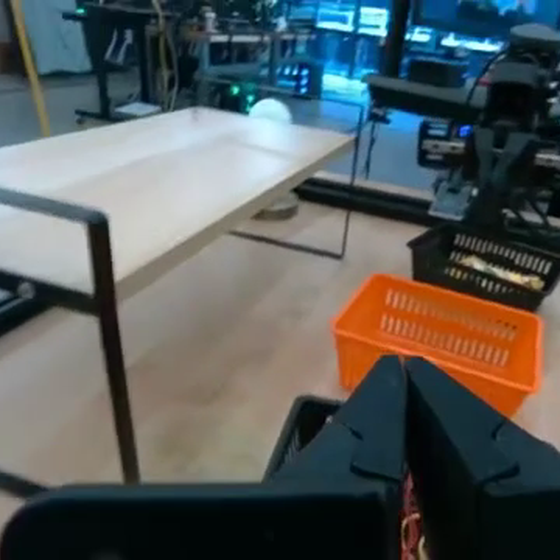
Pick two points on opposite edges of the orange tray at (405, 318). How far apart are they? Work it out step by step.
Real size ≈ 15.8 cm
Edge pixels: (333, 326), (540, 360)
Size in the image = √((540 − 333)² + (360 − 326)²) = 210 px
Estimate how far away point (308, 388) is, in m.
0.403
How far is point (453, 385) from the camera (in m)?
0.088
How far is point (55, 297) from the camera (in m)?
0.211
